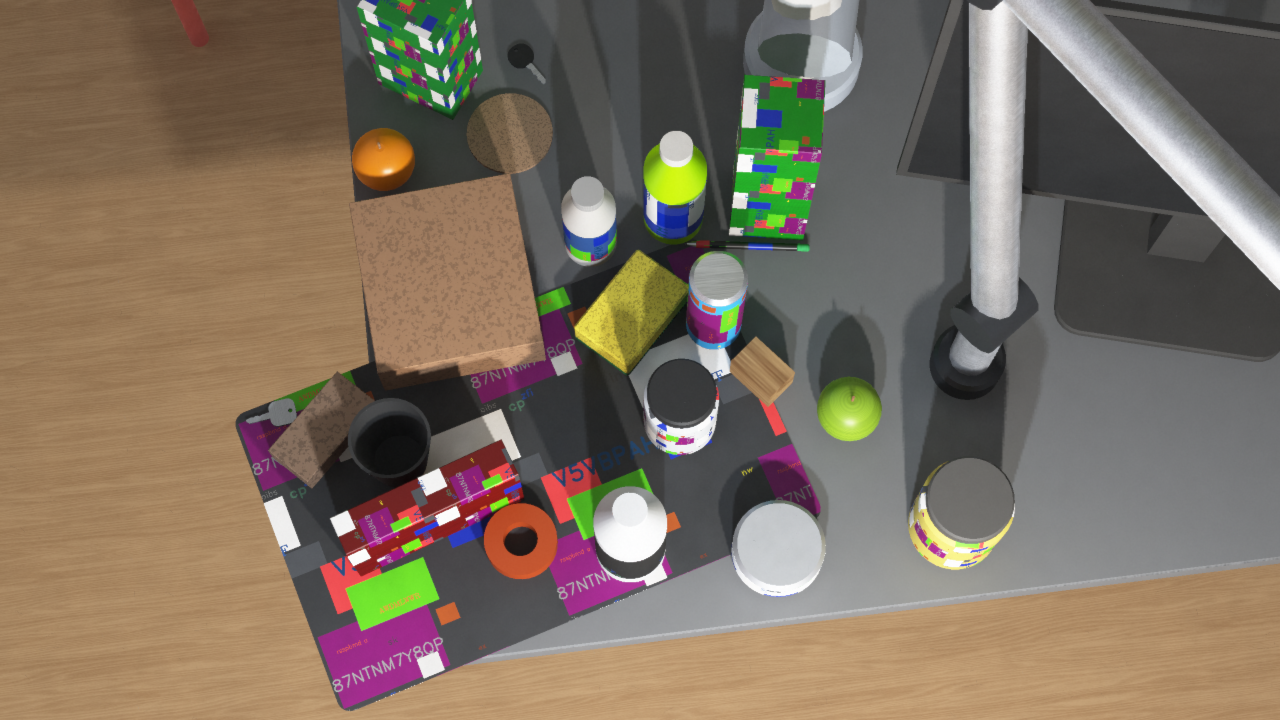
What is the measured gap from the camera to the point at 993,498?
1729 mm

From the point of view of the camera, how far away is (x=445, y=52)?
1.837 meters

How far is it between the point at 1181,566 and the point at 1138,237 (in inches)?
12.73

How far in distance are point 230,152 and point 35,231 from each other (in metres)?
0.298

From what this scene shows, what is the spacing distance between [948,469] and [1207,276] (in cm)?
36.6

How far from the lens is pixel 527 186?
1.939 meters

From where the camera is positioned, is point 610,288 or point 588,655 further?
point 588,655

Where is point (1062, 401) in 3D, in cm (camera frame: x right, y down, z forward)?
(40.2, 3.9, 187.2)

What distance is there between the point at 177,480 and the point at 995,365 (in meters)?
1.304

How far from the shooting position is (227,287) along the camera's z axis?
9.154 feet

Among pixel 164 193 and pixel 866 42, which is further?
pixel 164 193

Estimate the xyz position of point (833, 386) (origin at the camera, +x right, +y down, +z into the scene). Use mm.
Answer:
(180, 25, 1827)

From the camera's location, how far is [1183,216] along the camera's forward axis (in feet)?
5.866

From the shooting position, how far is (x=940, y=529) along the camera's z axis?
1726 mm

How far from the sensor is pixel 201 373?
2.751 meters

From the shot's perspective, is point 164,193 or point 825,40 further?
point 164,193

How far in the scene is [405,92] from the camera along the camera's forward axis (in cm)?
195.5
